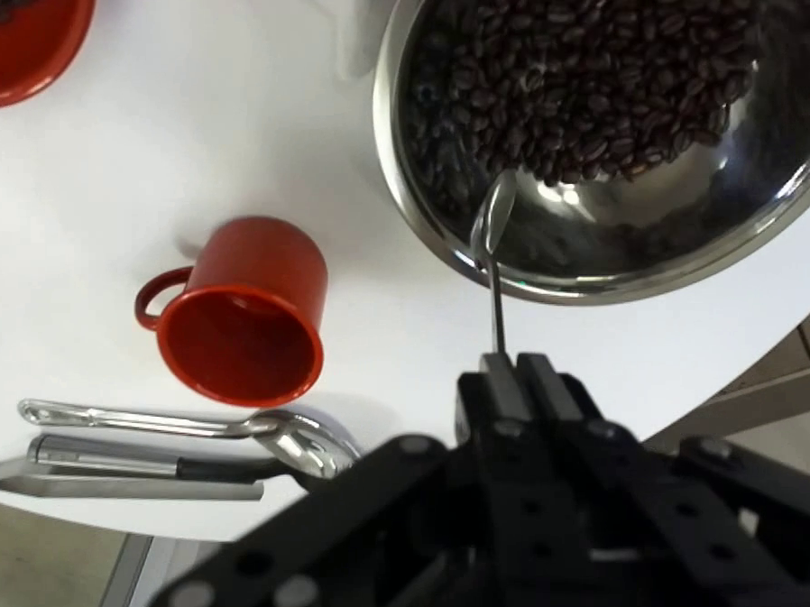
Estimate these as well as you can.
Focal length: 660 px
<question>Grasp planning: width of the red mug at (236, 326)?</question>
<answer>about 4.2 inches</answer>
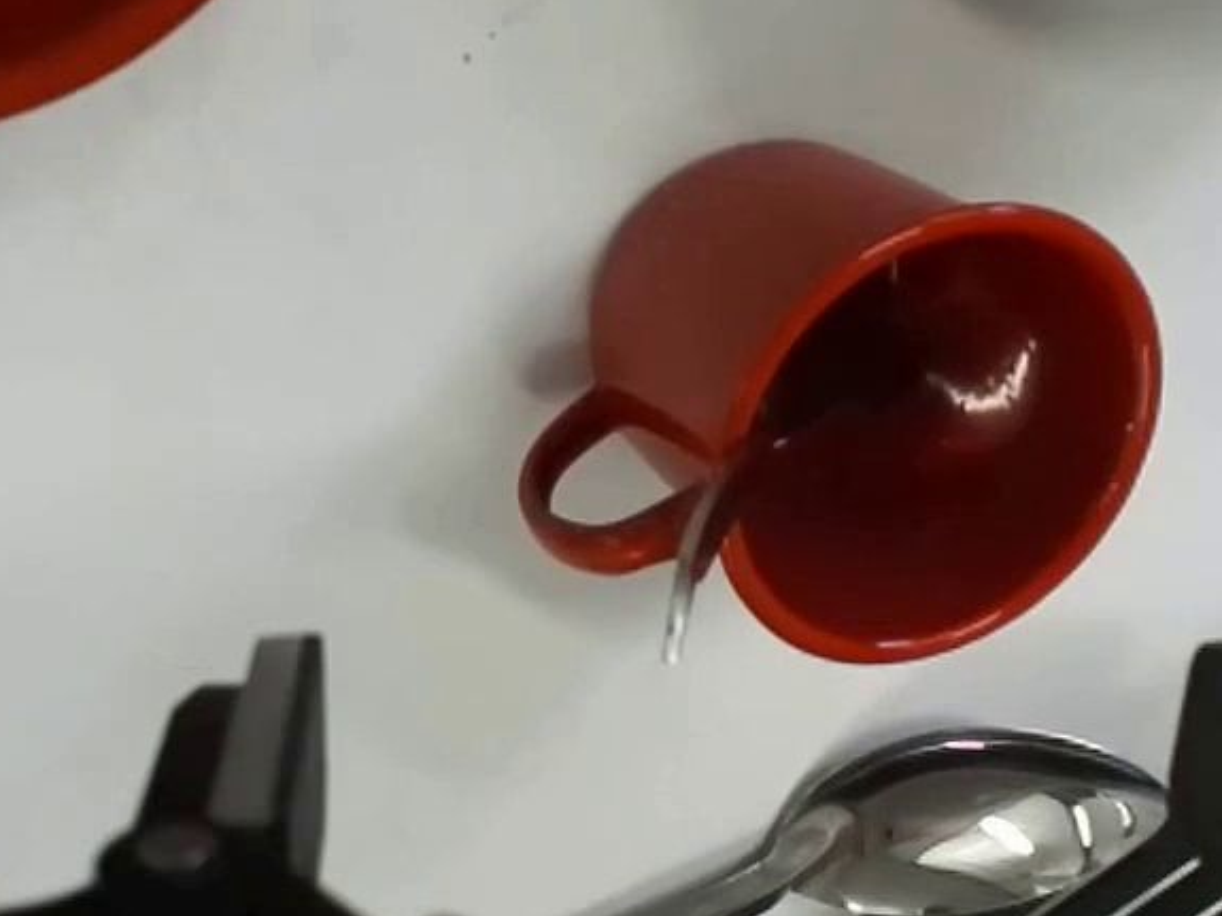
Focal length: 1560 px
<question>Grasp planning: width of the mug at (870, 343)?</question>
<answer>about 4.4 inches</answer>
